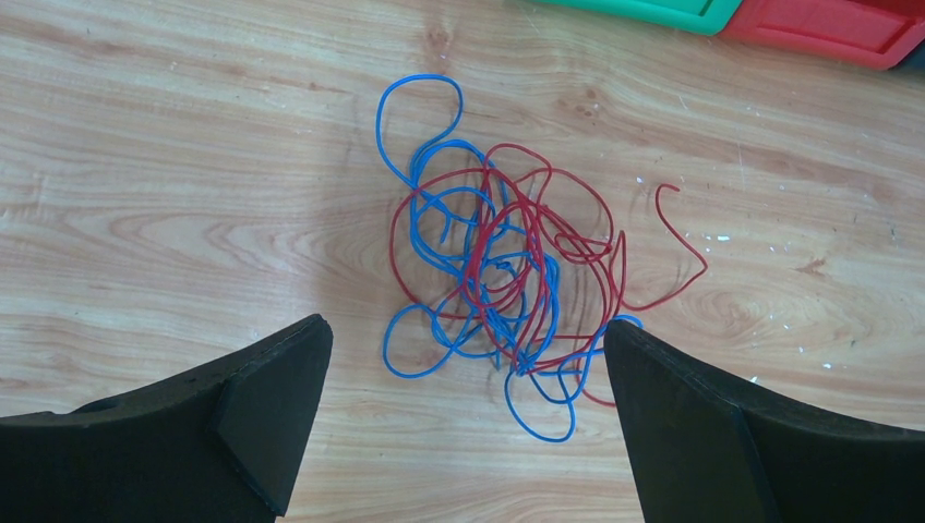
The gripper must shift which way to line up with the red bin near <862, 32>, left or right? I'd say right.
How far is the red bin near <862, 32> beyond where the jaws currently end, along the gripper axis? 19.1 centimetres along the approach axis.
